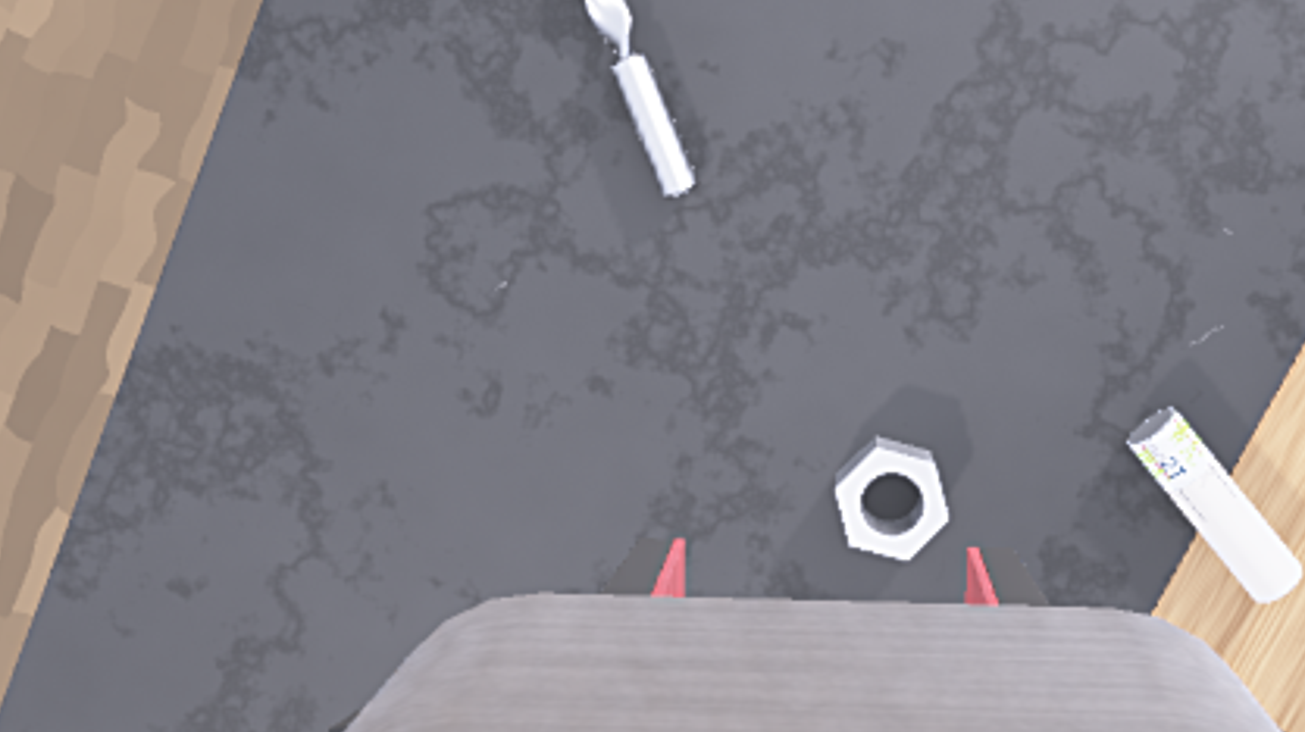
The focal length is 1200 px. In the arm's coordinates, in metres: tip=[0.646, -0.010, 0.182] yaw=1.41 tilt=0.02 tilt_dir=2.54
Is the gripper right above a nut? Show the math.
Nut: pixel (902, 530)
Going straight down, the gripper lands at: (825, 356)
Gap right in the image ≈ 0.026 m
Gap up in the image ≈ -0.053 m
Image right, in the arm's axes = (cos(yaw), sin(yaw)) = (cos(1.41), sin(1.41)) = (0.160, 0.987)
Image up, in the arm's axes = (-sin(yaw), cos(yaw)) = (-0.987, 0.160)
Move = gap right × image right + gap up × image up = 0.026 × (0.160, 0.987) + (-0.053) × (-0.987, 0.160) = (0.056, 0.017) m
New position = tip + move = (0.646, -0.010) + (0.056, 0.017) = (0.702, 0.007) m
Length of the move = √(0.056² + 0.017²) = 0.059 m
Lined up (within 0.02 m)? 0.059 ≥ 0.02, so no
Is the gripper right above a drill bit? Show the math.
Drill bit: pixel (618, 35)
Going straight down, the gripper lands at: (825, 356)
Gap right in the image ≈ -0.068 m
Gap up in the image ≈ 0.101 m
Image right, in the arm's axes = (cos(yaw), sin(yaw)) = (cos(1.41), sin(1.41)) = (0.160, 0.987)
Image up, in the arm's axes = (-sin(yaw), cos(yaw)) = (-0.987, 0.160)
Move = gap right × image right + gap up × image up = -0.068 × (0.160, 0.987) + 0.101 × (-0.987, 0.160) = (-0.111, -0.051) m
New position = tip + move = (0.646, -0.010) + (-0.111, -0.051) = (0.535, -0.061) m
Length of the move = √((-0.111)² + (-0.051)²) = 0.122 m
Lined up (within 0.02 m)? 0.122 ≥ 0.02, so no
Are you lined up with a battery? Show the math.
Battery: pixel (1215, 505)
Going straight down, the gripper lands at: (825, 356)
Gap right in the image ≈ 0.122 m
Gap up in the image ≈ -0.040 m
Image right, in the arm's axes = (cos(yaw), sin(yaw)) = (cos(1.41), sin(1.41)) = (0.160, 0.987)
Image up, in the arm's axes = (-sin(yaw), cos(yaw)) = (-0.987, 0.160)
Move = gap right × image right + gap up × image up = 0.122 × (0.160, 0.987) + (-0.040) × (-0.987, 0.160) = (0.059, 0.114) m
New position = tip + move = (0.646, -0.010) + (0.059, 0.114) = (0.705, 0.104) m
Length of the move = √(0.059² + 0.114²) = 0.128 m
Lined up (within 0.02 m)? 0.128 ≥ 0.02, so no
